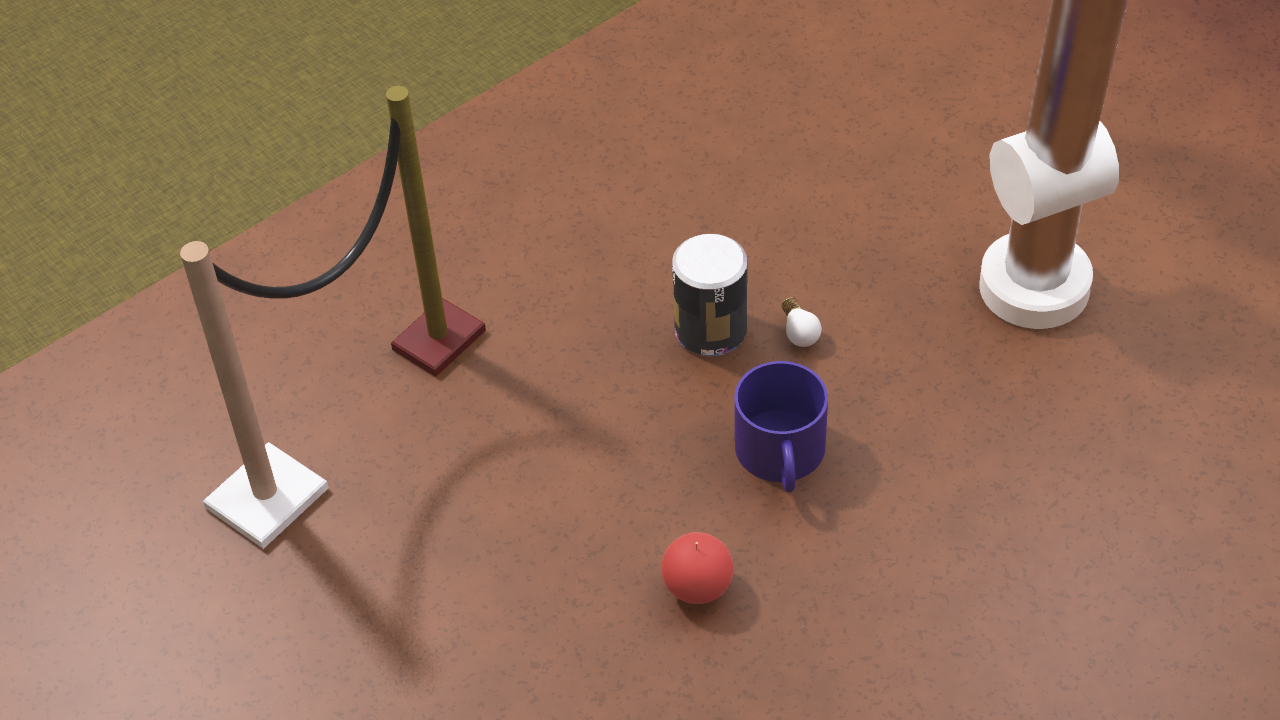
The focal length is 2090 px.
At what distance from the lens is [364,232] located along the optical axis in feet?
6.387

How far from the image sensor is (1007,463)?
2.023 metres

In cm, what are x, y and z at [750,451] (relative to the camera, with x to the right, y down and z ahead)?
(10.6, 8.7, 200.1)

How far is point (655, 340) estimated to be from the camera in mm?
2139

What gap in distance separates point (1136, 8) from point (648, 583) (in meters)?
0.971

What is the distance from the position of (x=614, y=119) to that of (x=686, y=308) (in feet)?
1.178

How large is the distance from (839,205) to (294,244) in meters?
0.586

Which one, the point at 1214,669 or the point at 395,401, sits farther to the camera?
the point at 395,401

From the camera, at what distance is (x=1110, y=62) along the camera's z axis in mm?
1884

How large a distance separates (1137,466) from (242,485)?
0.863m

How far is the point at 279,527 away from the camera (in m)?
1.993

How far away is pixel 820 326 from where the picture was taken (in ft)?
6.926

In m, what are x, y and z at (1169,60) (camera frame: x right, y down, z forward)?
(0.601, -0.340, 2.378)

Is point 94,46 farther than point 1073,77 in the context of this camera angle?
Yes

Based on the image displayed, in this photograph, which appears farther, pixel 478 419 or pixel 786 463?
pixel 478 419

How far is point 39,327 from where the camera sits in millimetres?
3152

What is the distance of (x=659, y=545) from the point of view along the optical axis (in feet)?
6.485
